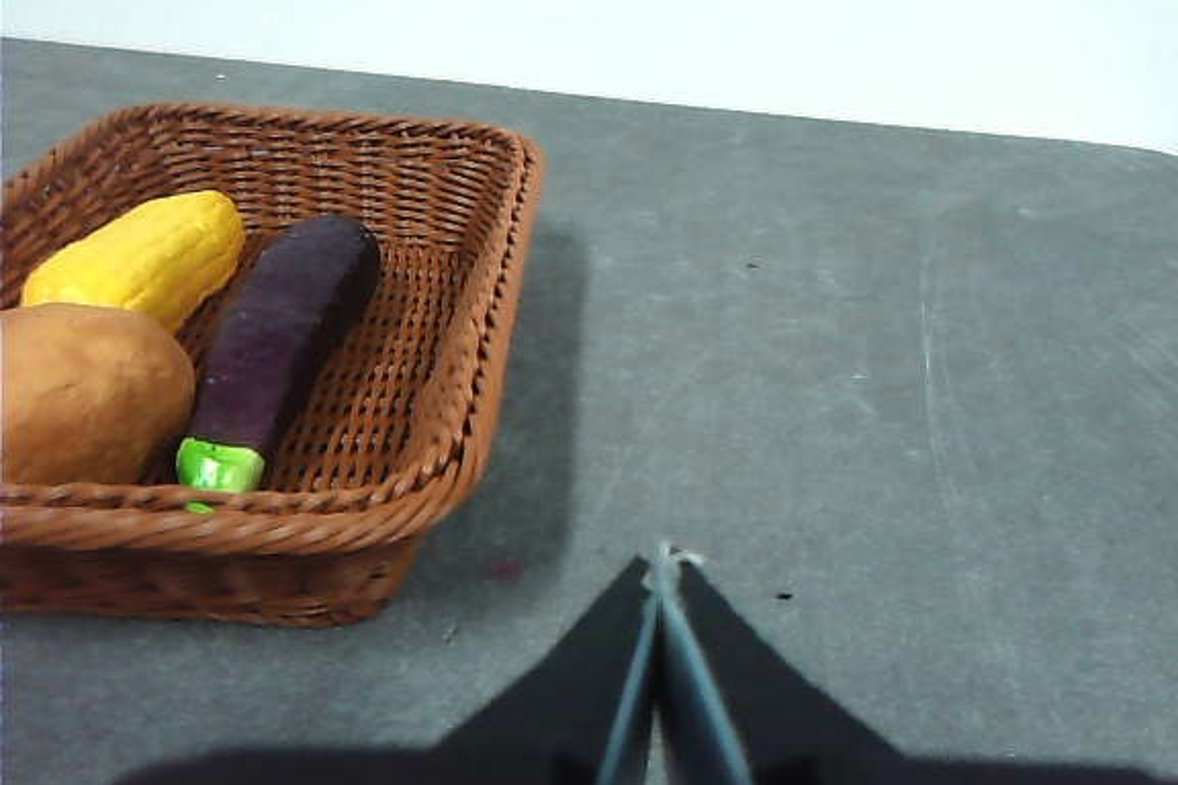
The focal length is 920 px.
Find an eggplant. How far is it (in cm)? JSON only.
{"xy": [311, 283], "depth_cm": 33.4}
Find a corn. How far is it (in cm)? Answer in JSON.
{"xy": [170, 252], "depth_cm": 34.1}
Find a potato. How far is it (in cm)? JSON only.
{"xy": [97, 381], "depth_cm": 24.9}
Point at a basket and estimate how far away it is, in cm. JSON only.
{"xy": [383, 450], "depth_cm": 32.7}
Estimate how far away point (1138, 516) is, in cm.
34.3
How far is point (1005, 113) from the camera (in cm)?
70.7
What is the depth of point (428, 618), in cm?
27.1
